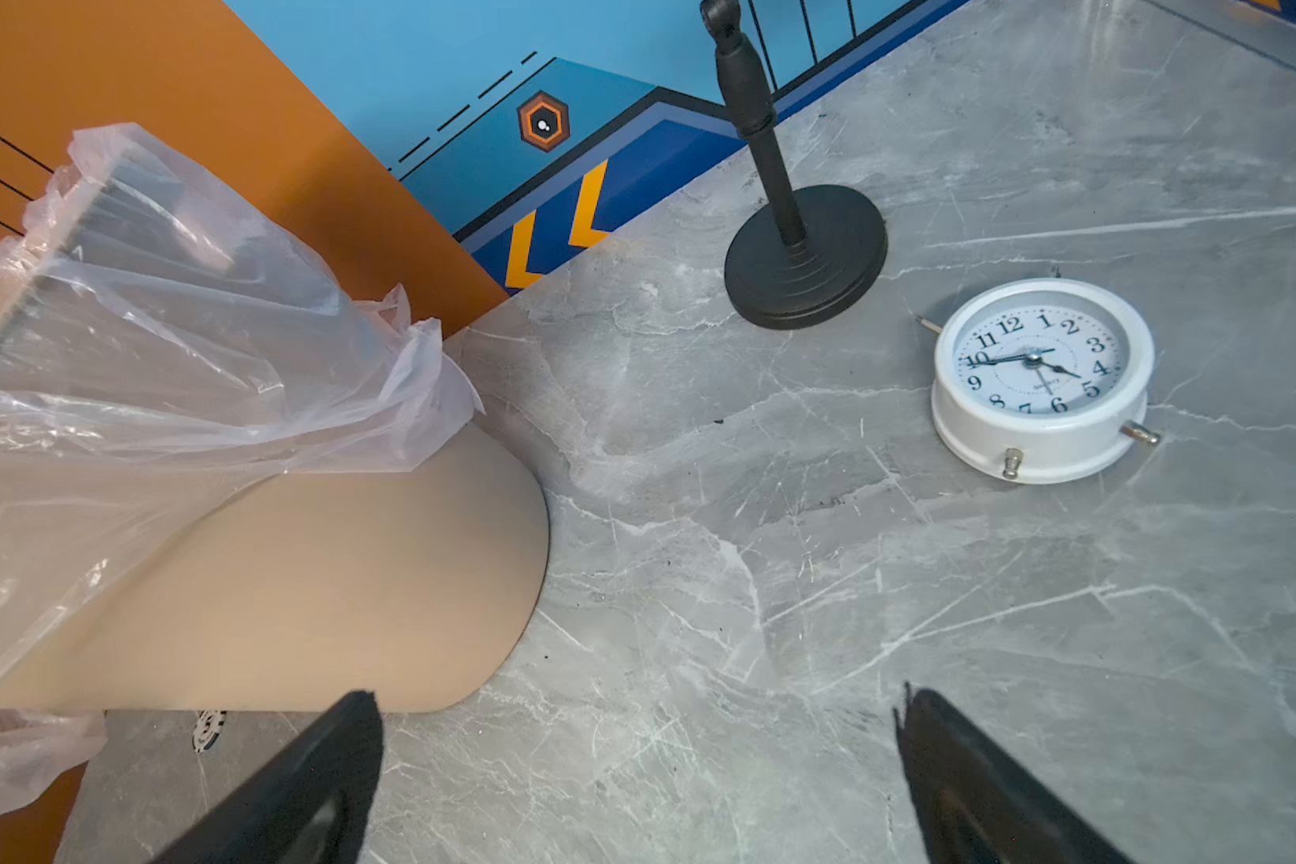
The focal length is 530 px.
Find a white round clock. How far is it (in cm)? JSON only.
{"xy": [1046, 345], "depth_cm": 25.0}
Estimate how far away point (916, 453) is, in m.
0.293
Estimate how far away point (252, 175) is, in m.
0.444
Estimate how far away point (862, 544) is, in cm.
28.5
